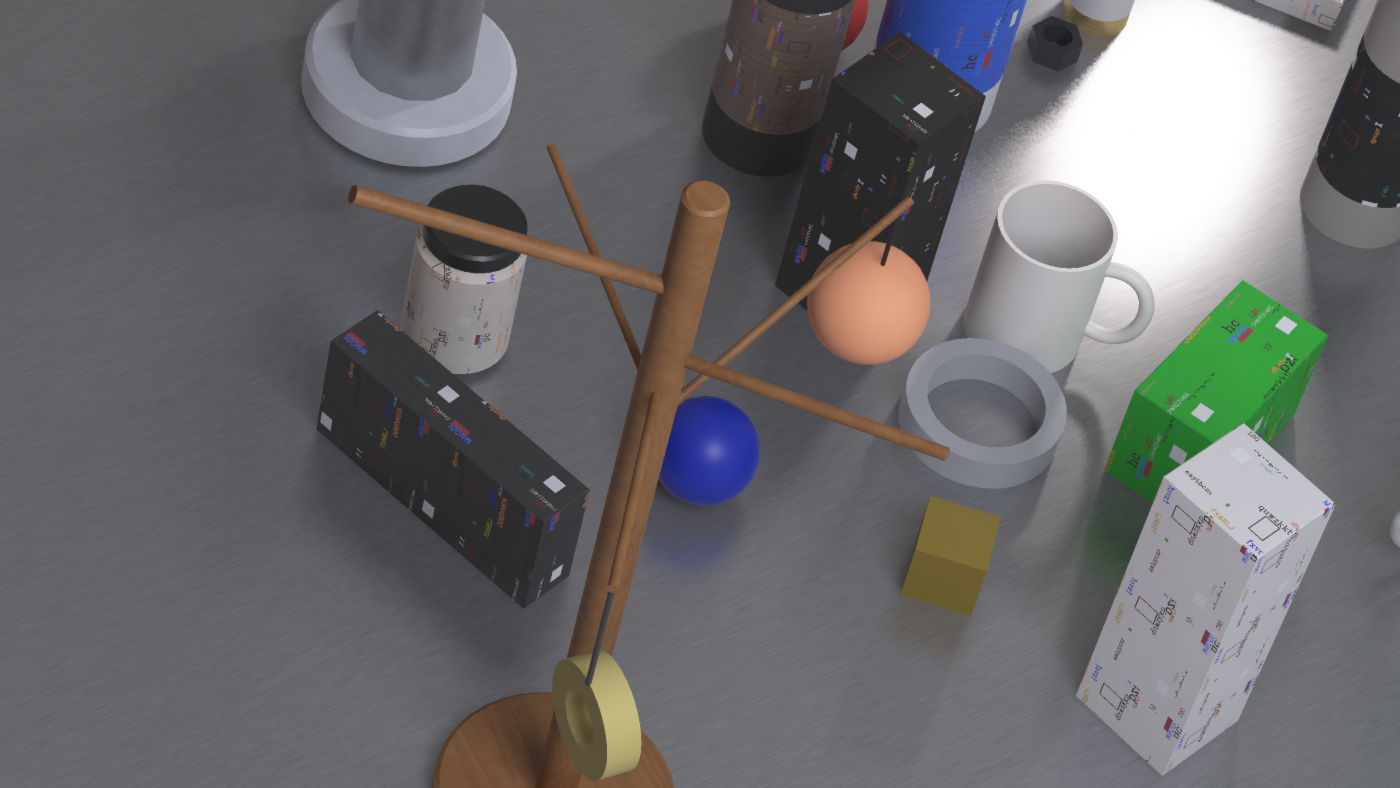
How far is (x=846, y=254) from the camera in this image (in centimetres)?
223.8

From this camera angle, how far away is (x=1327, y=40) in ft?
9.783

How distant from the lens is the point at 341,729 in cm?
245.7

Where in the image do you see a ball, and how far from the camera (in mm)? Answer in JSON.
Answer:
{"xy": [709, 451], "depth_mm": 2563}

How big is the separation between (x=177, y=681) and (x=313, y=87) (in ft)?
1.528

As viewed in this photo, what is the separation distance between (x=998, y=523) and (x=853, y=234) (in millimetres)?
211

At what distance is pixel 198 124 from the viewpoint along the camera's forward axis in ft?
9.005

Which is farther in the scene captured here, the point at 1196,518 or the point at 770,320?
the point at 1196,518

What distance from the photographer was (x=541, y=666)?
251.1 cm

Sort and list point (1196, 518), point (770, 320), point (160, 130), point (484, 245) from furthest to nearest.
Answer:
point (160, 130) > point (484, 245) > point (1196, 518) > point (770, 320)

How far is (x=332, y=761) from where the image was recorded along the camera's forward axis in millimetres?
2441

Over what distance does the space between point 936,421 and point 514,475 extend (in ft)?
1.001

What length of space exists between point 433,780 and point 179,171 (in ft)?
1.617

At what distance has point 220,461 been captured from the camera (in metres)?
2.569

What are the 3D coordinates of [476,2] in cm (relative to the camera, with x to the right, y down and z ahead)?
(-14.1, -24.7, 270.0)

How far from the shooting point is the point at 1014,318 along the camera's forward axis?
8.835 ft

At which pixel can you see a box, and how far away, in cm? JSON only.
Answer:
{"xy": [1203, 597], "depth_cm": 243.1}

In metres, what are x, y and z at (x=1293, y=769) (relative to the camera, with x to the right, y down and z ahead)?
(0.355, 0.225, 2.557)

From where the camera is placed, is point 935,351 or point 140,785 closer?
point 140,785
